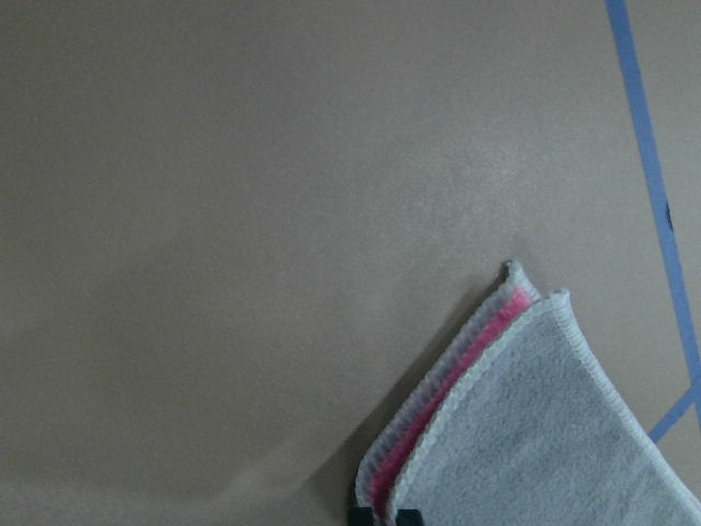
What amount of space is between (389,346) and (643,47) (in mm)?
151

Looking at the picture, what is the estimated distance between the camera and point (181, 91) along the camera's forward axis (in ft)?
0.41

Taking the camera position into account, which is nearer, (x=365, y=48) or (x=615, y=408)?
(x=365, y=48)

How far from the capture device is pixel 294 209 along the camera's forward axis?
5.61 inches

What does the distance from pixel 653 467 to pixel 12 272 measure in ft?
0.86

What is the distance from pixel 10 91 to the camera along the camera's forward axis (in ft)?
0.36

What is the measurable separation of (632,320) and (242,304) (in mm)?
170

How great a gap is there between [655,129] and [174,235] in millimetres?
189

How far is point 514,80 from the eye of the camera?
16.9 centimetres

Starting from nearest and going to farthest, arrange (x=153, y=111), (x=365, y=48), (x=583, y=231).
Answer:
1. (x=153, y=111)
2. (x=365, y=48)
3. (x=583, y=231)

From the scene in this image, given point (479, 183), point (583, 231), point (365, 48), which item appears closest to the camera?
point (365, 48)

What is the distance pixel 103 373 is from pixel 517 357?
0.444 feet

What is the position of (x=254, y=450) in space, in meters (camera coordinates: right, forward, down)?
(-0.028, 0.150, 0.055)

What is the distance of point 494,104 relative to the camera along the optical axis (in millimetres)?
167

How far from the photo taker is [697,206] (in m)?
0.23

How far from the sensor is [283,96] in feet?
0.45

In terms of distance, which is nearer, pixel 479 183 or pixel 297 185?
pixel 297 185

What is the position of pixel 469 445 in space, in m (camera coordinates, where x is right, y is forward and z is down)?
(0.042, 0.182, 0.064)

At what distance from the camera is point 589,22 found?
179mm

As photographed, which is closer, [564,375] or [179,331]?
[179,331]

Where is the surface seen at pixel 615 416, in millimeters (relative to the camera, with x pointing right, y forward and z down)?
(112, 214, 64)

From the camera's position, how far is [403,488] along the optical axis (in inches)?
6.65

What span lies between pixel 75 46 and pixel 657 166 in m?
0.21
